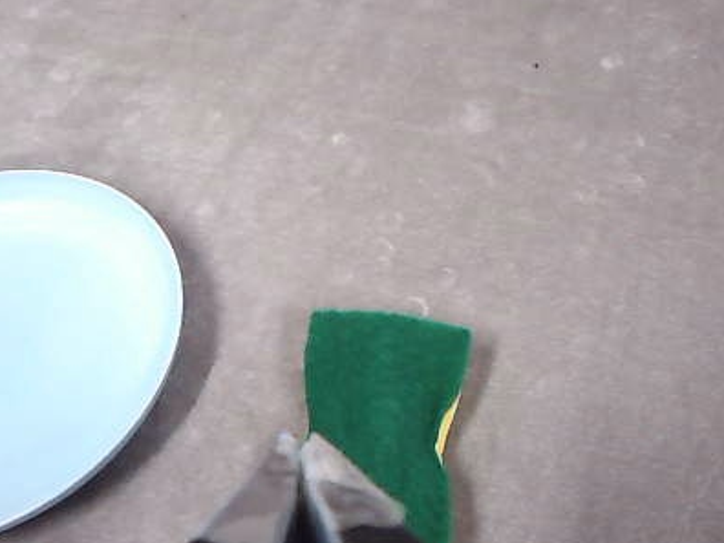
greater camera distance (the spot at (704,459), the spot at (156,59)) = The spot at (156,59).
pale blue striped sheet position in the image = Not visible.
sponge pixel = (395,419)
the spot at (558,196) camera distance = 420 mm.
